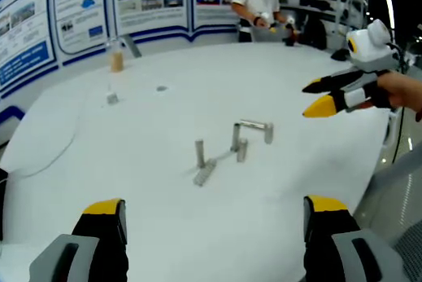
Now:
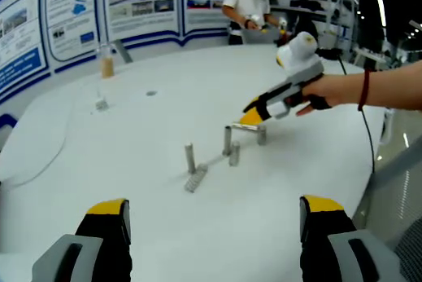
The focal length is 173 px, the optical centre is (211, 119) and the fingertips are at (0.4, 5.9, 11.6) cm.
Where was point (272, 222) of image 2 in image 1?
[277, 219]
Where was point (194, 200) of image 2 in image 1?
[202, 194]
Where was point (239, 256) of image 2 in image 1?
[244, 250]
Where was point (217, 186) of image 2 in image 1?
[225, 181]
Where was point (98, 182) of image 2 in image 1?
[106, 176]
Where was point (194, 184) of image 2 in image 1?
[203, 178]
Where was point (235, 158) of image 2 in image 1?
[242, 154]
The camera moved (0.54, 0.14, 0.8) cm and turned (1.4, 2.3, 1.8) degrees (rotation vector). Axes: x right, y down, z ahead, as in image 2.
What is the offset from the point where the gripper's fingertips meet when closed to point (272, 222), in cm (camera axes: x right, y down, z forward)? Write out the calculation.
In image 1: (277, 219)
Lens distortion: too large to triangulate
Estimated depth ≈ 19.2 cm
Right of the camera ≈ 8.3 cm
Down from the camera ≈ 14.0 cm
Offset = (right, down, depth) − fingertips = (8.3, 14.0, 19.2) − (0.4, 5.9, 11.6) = (7.9, 8.1, 7.6) cm
Would closing now pinch that exact spot? no
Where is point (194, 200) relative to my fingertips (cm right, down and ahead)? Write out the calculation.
In image 1: (202, 194)
Lens distortion: small
Corrected for the turn = (202, 194) rotated by (-1.4, -2.3, -1.8) degrees = (197, 200)
Shift in x = 197 − 194 = 3 px, too small to triangulate
Estimated depth ≈ 23.0 cm
Right of the camera ≈ -2.4 cm
Down from the camera ≈ 11.7 cm
Offset = (right, down, depth) − fingertips = (-2.4, 11.7, 23.0) − (0.4, 5.9, 11.6) = (-2.8, 5.8, 11.4) cm
Would closing now pinch that exact spot? no
